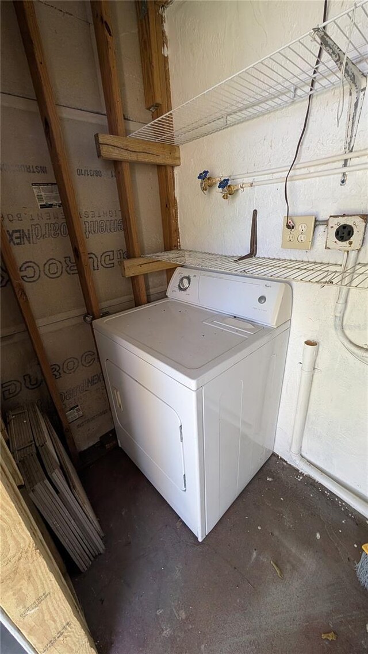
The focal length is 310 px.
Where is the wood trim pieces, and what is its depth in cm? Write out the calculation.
Location: (136, 150)
Edges: (95, 145), (179, 157)
Size in the image = sqrt((179 - 95)**2 + (157 - 145)**2) = 85 px
Actual size ~ 40.9 cm
Distance = focal length * actual size / size in the image = 310 * 40.9 / 85 = 149.2 cm
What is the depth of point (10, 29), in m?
1.21
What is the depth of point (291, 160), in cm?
124.8
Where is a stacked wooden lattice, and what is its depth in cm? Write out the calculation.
Location: (54, 484)
Edges: (18, 409), (91, 562)
Size in the image = sqrt((91 - 18)**2 + (562 - 409)**2) = 170 px
Actual size ~ 70.3 cm
Distance = focal length * actual size / size in the image = 310 * 70.3 / 170 = 128.2 cm
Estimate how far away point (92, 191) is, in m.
1.53
